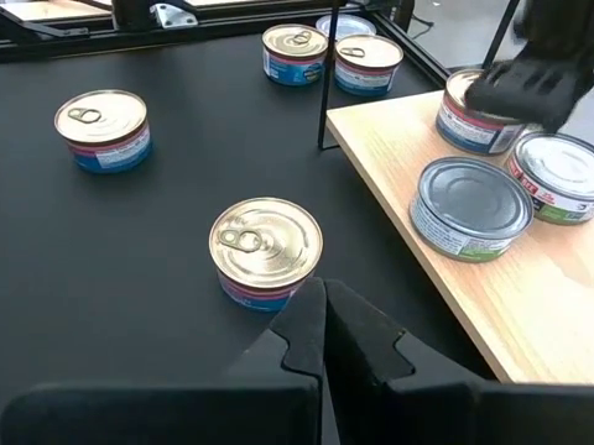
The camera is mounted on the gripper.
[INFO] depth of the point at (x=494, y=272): 30 cm
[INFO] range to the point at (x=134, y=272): 33 cm
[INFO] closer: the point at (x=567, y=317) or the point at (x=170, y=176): the point at (x=567, y=317)
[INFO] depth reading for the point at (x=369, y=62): 49 cm
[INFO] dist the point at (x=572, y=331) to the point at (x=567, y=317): 1 cm
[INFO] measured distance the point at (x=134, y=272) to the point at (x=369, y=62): 37 cm
